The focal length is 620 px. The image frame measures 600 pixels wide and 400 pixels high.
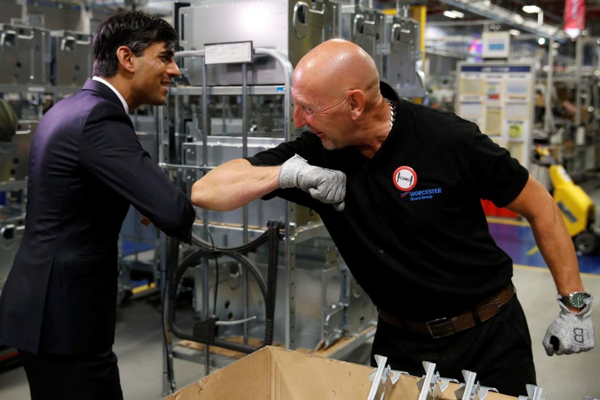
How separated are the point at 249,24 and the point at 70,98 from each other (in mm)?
1336

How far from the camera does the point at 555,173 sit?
737 cm

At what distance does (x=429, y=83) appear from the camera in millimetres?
13938

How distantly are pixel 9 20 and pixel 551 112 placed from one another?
27.1 feet

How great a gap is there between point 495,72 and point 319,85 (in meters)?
8.05

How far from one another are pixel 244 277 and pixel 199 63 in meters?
1.19

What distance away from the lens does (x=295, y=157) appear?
185cm

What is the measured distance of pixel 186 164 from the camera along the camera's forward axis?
11.4 feet

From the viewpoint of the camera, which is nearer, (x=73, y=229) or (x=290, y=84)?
(x=73, y=229)

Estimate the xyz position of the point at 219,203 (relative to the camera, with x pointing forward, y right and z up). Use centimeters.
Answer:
(194, -25, -1)

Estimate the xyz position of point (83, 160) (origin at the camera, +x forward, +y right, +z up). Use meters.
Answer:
(1.90, -0.66, 0.12)

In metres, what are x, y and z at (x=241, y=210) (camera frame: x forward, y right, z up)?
(3.34, -0.31, -0.06)

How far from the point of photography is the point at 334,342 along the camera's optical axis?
146 inches

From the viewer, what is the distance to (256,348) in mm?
3166

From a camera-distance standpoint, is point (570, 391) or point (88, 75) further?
point (88, 75)

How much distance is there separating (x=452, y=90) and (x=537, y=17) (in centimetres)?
1144

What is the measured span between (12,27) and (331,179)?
11.4 feet

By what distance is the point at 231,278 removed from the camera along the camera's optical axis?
3.62 m

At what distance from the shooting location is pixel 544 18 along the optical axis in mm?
23906

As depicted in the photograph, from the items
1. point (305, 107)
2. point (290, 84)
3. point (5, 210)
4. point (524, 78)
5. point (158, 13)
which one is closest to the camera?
point (305, 107)

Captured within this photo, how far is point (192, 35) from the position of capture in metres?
3.36

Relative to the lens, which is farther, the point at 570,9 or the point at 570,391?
the point at 570,9

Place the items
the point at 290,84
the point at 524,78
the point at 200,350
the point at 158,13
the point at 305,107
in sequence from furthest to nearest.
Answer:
the point at 158,13 > the point at 524,78 > the point at 200,350 > the point at 290,84 > the point at 305,107
